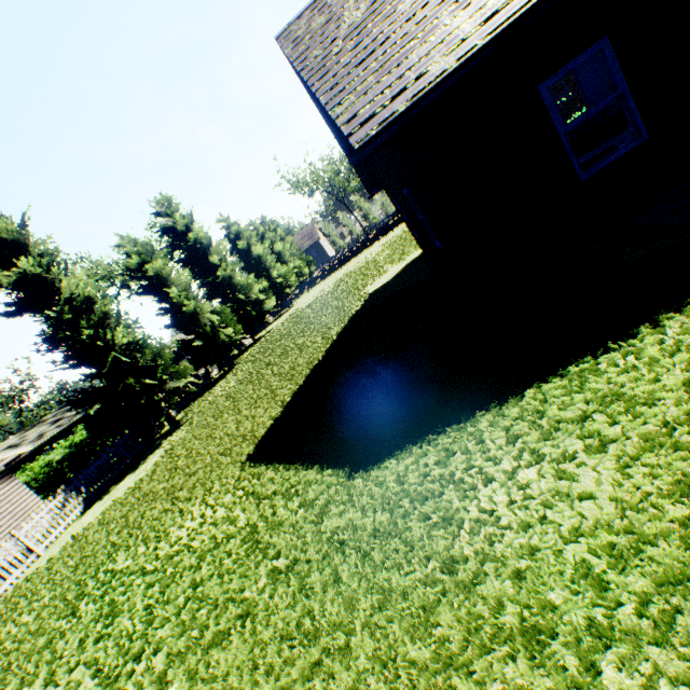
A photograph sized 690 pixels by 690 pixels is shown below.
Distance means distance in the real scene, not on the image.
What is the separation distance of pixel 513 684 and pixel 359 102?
7.27 m

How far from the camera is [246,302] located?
30.7m

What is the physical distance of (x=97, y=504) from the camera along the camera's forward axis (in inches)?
513

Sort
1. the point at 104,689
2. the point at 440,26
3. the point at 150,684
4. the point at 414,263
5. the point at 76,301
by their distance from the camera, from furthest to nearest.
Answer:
the point at 76,301 > the point at 414,263 > the point at 440,26 > the point at 104,689 > the point at 150,684

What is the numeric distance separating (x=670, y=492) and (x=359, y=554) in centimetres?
239

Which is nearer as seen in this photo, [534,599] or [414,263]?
[534,599]

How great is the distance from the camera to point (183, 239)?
28.1 m

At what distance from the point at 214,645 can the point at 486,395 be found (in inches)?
150

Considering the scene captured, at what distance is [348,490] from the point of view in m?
4.09

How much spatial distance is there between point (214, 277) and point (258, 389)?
1930 centimetres

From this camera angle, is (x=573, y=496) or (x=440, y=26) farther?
(x=440, y=26)

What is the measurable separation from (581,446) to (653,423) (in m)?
0.51

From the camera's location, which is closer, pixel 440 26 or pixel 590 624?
pixel 590 624

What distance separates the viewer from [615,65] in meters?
5.02

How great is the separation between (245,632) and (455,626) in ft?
6.91

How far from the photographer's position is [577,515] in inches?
94.8

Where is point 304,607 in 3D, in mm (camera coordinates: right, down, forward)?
(-360, 2335, 3068)

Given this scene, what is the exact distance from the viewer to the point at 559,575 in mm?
2172

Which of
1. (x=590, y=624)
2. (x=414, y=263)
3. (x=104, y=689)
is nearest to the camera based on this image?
(x=590, y=624)

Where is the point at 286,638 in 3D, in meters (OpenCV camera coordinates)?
(-0.51, 2.53, 2.97)

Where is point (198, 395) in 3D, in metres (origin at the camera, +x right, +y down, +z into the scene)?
(-9.19, 3.15, 21.70)

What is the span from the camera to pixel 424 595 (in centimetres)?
256

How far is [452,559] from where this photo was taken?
2.63 m
